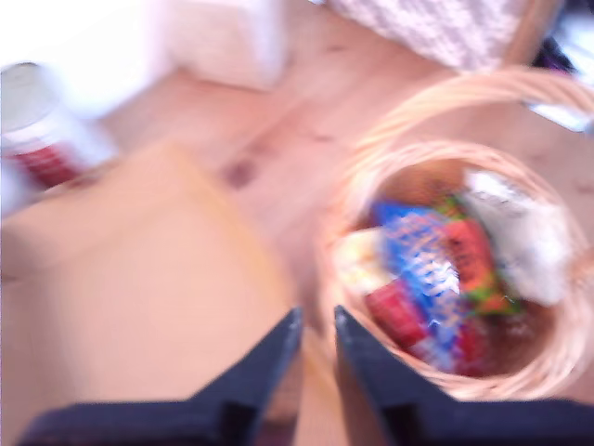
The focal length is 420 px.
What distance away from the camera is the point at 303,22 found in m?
0.647

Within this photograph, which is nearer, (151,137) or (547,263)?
(547,263)

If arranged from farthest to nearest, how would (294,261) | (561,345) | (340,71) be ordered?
(340,71), (294,261), (561,345)

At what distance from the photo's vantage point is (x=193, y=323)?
35.8 cm

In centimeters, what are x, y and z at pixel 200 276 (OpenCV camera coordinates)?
(-9.4, 4.4, 38.2)

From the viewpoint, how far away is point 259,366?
0.093 metres

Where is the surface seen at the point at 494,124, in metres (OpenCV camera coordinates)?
(0.234, -0.128, 0.518)

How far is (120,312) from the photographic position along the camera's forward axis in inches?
14.70

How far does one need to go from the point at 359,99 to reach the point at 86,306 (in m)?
0.401

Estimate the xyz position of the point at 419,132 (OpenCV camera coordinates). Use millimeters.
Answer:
(144, -118, 521)

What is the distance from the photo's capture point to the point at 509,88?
19.7 cm

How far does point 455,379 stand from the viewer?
0.841 feet

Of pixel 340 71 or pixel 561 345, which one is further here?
pixel 340 71

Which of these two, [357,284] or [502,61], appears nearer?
[357,284]

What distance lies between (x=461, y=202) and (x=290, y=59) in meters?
0.376

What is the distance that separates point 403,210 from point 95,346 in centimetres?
28.0

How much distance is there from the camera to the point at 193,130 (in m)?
0.552

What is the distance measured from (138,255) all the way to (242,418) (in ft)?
1.210

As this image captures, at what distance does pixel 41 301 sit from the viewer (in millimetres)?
387

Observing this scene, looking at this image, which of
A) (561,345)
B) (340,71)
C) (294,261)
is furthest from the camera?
(340,71)

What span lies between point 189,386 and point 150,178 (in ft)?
0.723

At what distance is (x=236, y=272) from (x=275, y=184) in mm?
152

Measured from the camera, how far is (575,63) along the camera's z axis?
527 mm
